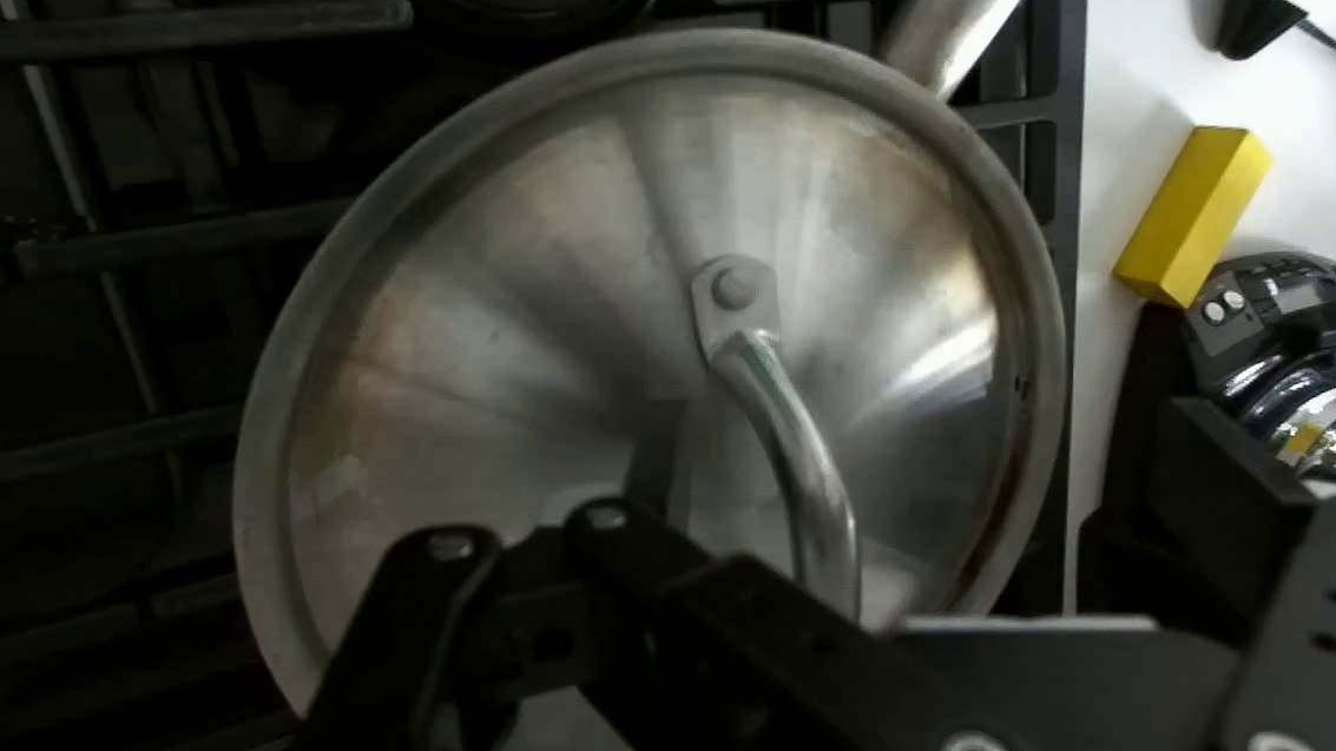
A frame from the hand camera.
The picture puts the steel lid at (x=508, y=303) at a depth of seventeen centimetres.
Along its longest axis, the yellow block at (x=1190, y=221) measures eight centimetres.
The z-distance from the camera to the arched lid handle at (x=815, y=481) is sixteen centimetres.
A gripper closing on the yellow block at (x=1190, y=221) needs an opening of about four centimetres.
